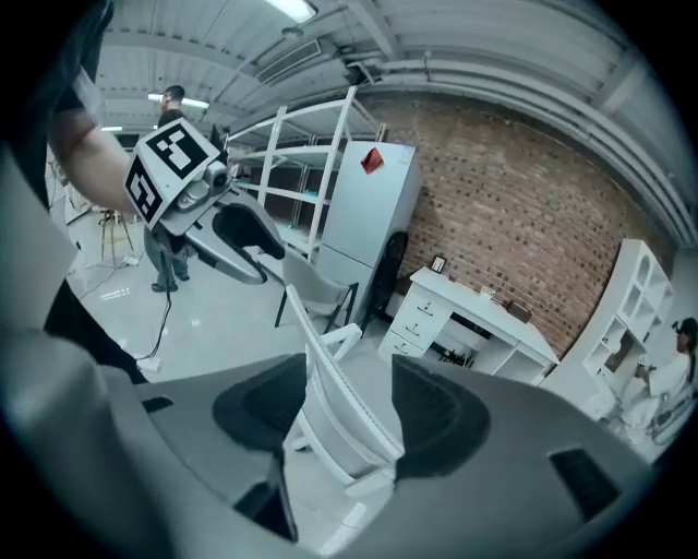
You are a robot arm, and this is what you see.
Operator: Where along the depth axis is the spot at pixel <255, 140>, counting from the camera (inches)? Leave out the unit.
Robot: 81.9
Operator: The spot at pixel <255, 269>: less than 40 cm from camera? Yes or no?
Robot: Yes.
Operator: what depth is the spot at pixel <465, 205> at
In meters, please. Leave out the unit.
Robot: 1.173
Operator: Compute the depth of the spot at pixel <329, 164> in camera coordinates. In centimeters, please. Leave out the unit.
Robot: 108.2
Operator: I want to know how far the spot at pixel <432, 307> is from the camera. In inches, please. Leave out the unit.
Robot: 39.9
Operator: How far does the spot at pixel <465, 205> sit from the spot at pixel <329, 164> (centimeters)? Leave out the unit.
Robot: 116.9
